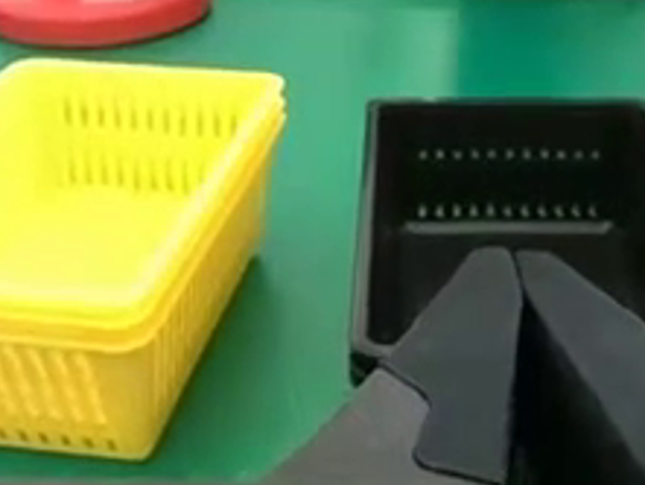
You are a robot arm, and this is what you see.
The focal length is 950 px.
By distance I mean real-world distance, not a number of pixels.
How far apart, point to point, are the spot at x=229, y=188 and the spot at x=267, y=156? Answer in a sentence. The spot at x=229, y=188 and the spot at x=267, y=156 sit about 1.8 in from each other.
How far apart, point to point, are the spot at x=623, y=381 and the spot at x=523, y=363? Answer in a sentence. The spot at x=623, y=381 and the spot at x=523, y=363 sit about 0.6 in from each other.
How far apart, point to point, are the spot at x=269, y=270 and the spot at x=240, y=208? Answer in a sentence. The spot at x=269, y=270 and the spot at x=240, y=208 sit about 1.9 in from each other.
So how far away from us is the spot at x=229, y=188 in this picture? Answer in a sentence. The photo places the spot at x=229, y=188 at a depth of 12.5 in.
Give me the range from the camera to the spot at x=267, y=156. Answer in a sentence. Seen from the camera, the spot at x=267, y=156 lies at a depth of 14.1 in.
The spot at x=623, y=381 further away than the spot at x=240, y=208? no
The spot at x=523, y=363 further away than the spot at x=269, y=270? no
